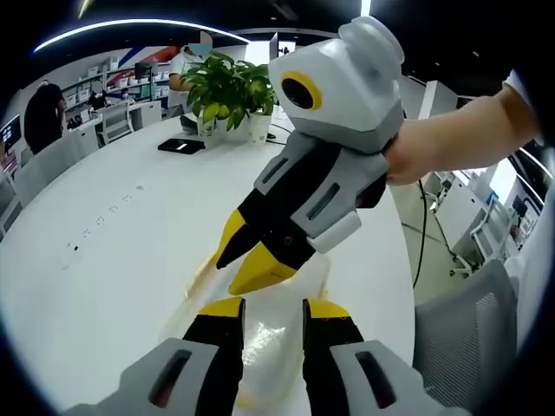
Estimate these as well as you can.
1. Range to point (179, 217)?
approx. 0.292 metres
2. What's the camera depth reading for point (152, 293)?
approx. 0.183 metres
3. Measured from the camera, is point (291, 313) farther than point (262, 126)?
no
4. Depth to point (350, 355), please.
approx. 0.047 metres
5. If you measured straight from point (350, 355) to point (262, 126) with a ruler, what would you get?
approx. 0.601 metres
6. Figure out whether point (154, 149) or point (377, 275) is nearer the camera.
point (377, 275)
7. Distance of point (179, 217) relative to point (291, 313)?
approx. 0.237 metres
